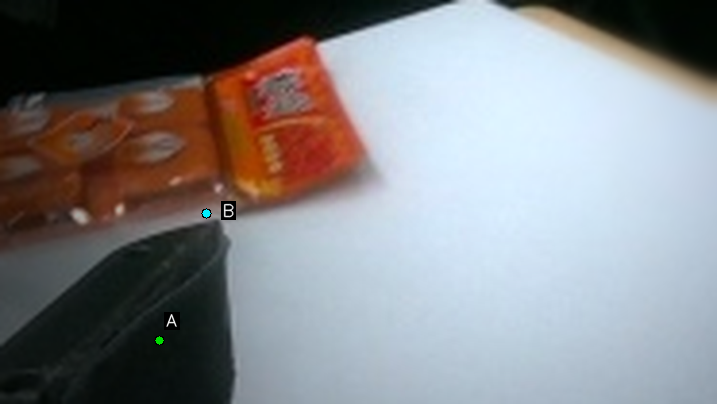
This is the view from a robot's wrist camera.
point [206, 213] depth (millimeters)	508
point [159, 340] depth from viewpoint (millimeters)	81
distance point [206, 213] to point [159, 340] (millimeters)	433
